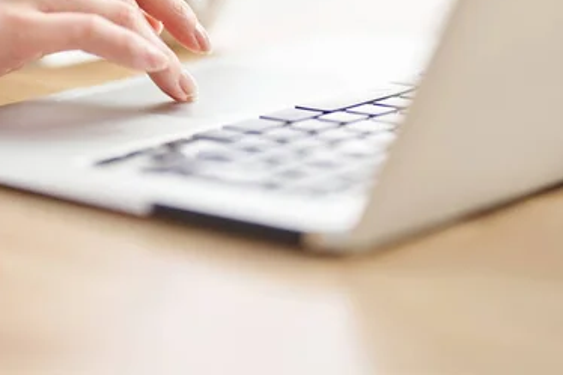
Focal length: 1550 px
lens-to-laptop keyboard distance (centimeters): 65
